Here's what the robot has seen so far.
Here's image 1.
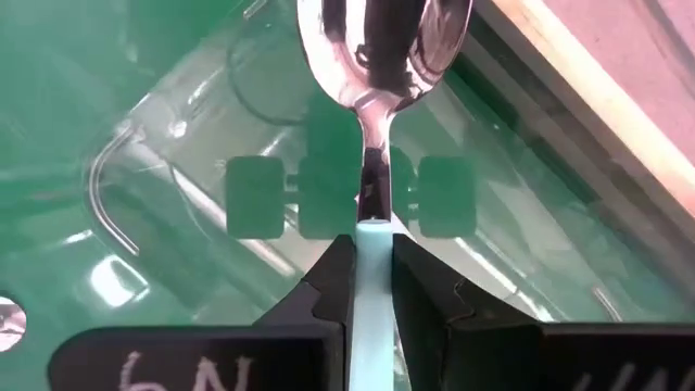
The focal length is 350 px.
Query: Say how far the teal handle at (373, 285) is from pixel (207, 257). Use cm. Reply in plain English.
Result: I'd say 9.5 cm.
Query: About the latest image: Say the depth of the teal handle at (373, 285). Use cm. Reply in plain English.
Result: Close to 9.5 cm.
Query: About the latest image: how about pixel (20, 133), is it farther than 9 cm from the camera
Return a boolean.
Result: true
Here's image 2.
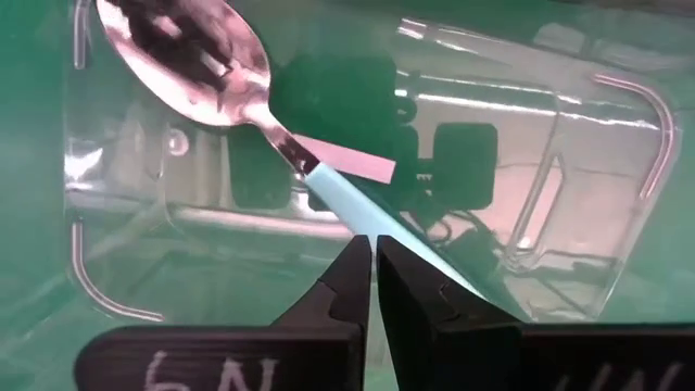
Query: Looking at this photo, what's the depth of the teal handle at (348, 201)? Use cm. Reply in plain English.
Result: 13.4 cm from the camera.
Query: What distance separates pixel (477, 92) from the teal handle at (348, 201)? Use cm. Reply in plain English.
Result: 6.4 cm
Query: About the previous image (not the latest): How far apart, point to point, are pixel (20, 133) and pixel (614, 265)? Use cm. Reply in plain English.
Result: The distance is about 26.9 cm.
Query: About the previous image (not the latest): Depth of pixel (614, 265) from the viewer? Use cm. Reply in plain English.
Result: About 16.0 cm.
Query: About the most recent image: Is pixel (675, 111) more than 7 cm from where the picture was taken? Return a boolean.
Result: true
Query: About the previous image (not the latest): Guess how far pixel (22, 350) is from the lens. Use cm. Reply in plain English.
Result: 16.6 cm or so.
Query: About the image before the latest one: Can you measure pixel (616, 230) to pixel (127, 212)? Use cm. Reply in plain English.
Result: approx 21.1 cm
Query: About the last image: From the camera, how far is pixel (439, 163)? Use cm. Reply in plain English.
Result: About 14.1 cm from the camera.
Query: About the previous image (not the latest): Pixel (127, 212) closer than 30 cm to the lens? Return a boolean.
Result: true
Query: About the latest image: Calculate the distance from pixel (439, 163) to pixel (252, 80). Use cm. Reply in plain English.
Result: Best guess: 7.7 cm.
